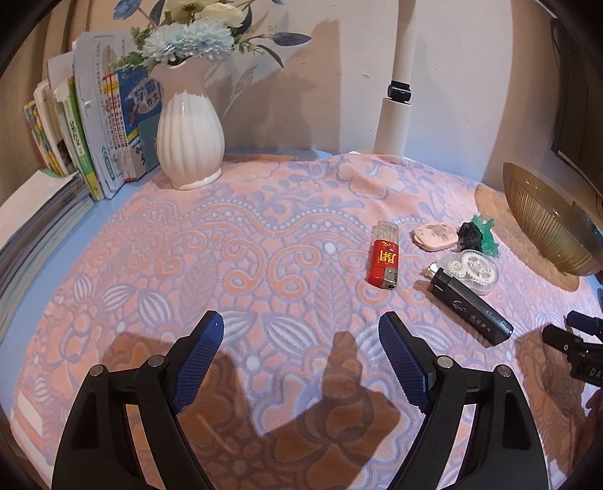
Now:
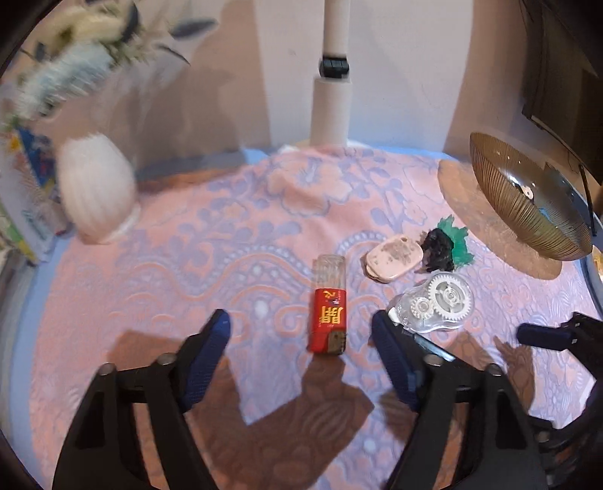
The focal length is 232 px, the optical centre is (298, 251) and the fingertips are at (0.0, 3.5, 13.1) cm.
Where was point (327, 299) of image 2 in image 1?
[384, 246]
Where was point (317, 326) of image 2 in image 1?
[376, 262]
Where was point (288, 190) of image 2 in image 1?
[356, 178]
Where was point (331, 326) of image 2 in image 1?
[387, 263]
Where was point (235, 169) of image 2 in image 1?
[310, 158]
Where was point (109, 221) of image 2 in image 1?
[198, 170]
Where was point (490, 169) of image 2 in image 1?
[519, 189]
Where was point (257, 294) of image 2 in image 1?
[327, 238]
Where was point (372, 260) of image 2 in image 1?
[419, 232]
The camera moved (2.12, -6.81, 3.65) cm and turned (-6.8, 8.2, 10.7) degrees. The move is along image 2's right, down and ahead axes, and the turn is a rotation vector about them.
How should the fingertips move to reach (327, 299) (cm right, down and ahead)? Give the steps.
In image 1: (384, 246)
Lens distortion: small
Without the rotation = (384, 246) rotated by (6.8, -8.2, -10.7) degrees = (344, 207)
Parallax in y = 207 - 299 = -92 px
Pixels from centre = 207 - 251 = -44 px
Depth = (focal length * move down - pixels from centre * move ahead) / parallax = (232 * (-6.81) - (-44) * 3.65) / (-92) = (-1579.92 - (-160.6)) / (-92) = -1419.32 / (-92) = 15.4 cm
Right of the camera = (x - centre x) * depth / focal length = (327 - 298) * 15.4 / 232 = 1.9 cm
Down from the camera = (y - centre y) * depth / focal length = (299 - 251) * 15.4 / 232 = 3.2 cm
From the fingertips = (right, down, depth) - fingertips = (1.9, 3.2, 15.4) - (0.0, 3.5, 13.1) = (1.9, -0.3, 2.3) cm
Between the fingers? no
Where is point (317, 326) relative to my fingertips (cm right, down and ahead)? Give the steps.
In image 1: (376, 262)
Lens distortion: small
Without the rotation = (376, 262) rotated by (6.8, -8.2, -10.7) degrees = (339, 223)
Parallax in y = 223 - 326 = -103 px
Pixels from centre = 223 - 251 = -28 px
Depth = (focal length * move down - pixels from centre * move ahead) / parallax = (232 * (-6.81) - (-28) * 3.65) / (-103) = (-1579.92 - (-102.2)) / (-103) = -1477.72 / (-103) = 14.3 cm
Right of the camera ≈ 1.2 cm
Down from the camera ≈ 4.9 cm
From the fingertips = (right, down, depth) - fingertips = (1.2, 4.9, 14.3) - (0.0, 3.5, 13.1) = (1.2, 1.4, 1.2) cm
Between the fingers? maybe
